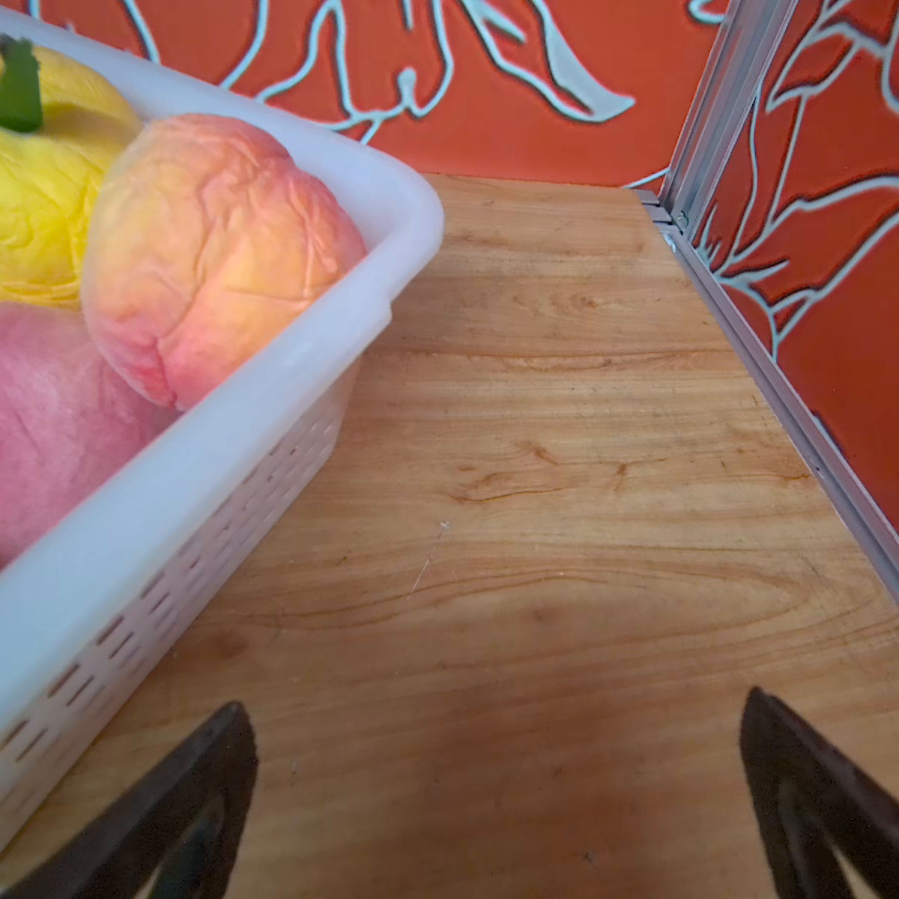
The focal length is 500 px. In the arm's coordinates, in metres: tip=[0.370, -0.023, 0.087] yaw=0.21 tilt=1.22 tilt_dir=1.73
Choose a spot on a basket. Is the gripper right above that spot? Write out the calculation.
Basket: pixel (121, 530)
Going straight down, the gripper lands at: (466, 805)
Gap right in the image ≈ -0.064 m
Gap up in the image ≈ 0.015 m
Image right, in the arm's axes = (cos(yaw), sin(yaw)) = (cos(0.21), sin(0.21)) = (0.978, 0.208)
Image up, in the arm's axes = (-sin(yaw), cos(yaw)) = (-0.208, 0.978)
Move = gap right × image right + gap up × image up = -0.064 × (0.978, 0.208) + 0.015 × (-0.208, 0.978) = (-0.066, 0.001) m
New position = tip + move = (0.370, -0.023) + (-0.066, 0.001) = (0.304, -0.022) m
Distance to move = √((-0.066)² + 0.001²) = 0.066 m
Lined up (within 0.02 m)? 0.066 ≥ 0.02, so no
